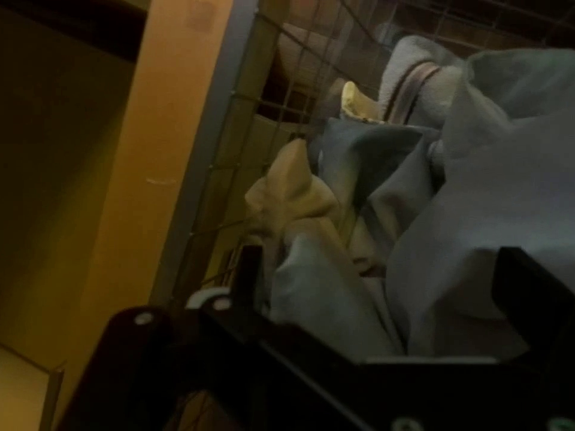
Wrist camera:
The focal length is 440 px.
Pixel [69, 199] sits 28.7 inches from the camera.
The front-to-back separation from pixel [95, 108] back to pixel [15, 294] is 5.2 inches.
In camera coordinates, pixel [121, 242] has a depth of 8.2 inches.
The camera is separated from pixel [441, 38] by 13.0 inches.
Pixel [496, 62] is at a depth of 8.8 inches.
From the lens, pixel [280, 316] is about 6.6 inches away.
